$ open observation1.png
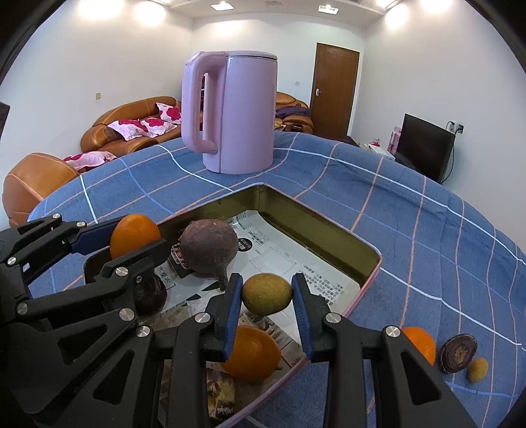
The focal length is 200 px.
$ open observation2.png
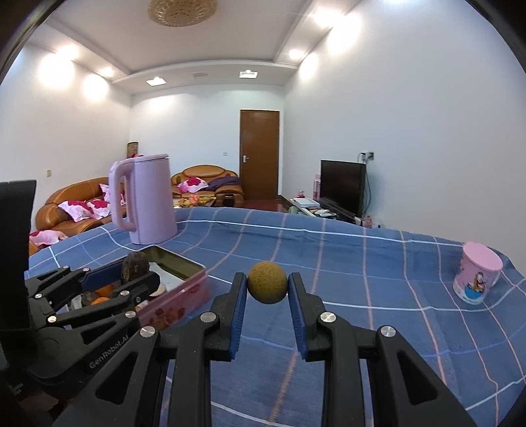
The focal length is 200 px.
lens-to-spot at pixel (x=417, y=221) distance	41 inches
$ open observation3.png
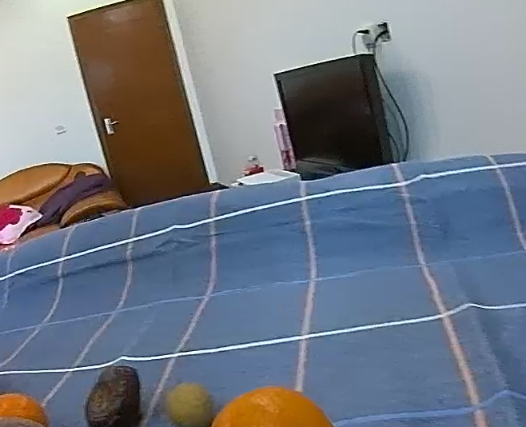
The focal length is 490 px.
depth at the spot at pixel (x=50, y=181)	148 inches
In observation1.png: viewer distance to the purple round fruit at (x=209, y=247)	6 inches
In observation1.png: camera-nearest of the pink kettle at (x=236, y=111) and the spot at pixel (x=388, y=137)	the pink kettle at (x=236, y=111)
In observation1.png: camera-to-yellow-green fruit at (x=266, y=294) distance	4 inches
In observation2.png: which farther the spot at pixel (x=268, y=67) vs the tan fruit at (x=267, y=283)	the spot at pixel (x=268, y=67)
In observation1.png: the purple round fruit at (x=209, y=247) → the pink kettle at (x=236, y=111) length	9 inches
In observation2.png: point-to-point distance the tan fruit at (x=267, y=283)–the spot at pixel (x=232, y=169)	171 inches
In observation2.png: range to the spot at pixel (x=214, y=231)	19 inches
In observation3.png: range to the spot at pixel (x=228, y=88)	139 inches
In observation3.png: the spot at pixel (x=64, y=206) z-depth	137 inches
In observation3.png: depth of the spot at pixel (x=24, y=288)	20 inches
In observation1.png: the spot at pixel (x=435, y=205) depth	9 inches
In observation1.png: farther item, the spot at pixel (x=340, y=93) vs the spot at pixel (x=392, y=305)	the spot at pixel (x=340, y=93)
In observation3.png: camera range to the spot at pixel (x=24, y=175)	149 inches
